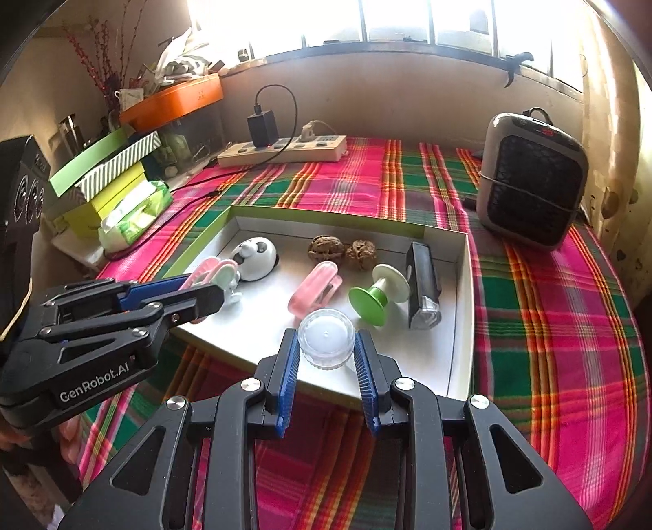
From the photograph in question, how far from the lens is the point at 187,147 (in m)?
0.475

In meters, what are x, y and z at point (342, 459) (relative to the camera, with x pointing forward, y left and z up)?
(0.119, -0.011, -0.110)

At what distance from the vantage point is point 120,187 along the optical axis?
34.8 centimetres

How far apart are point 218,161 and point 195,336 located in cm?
42.5

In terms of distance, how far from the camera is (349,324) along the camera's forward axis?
11.7 cm

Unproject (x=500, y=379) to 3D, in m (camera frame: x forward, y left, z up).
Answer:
(0.132, -0.124, -0.074)

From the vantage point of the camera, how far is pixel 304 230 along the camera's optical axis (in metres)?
0.243

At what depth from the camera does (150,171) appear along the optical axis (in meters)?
0.483

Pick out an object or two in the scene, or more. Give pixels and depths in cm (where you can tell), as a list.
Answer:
- box (461,326): 15.2 cm
- clear round lid (326,343)

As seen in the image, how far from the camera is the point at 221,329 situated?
19.1 cm

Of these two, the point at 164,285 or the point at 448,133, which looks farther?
the point at 448,133

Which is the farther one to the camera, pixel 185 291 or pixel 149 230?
pixel 149 230

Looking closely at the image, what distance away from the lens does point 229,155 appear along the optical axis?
43.5 cm

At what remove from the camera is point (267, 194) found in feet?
1.097

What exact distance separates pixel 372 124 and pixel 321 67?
174mm

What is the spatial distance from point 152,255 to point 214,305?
22.2 cm

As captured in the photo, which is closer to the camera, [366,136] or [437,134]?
[437,134]

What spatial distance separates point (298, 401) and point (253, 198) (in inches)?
10.87
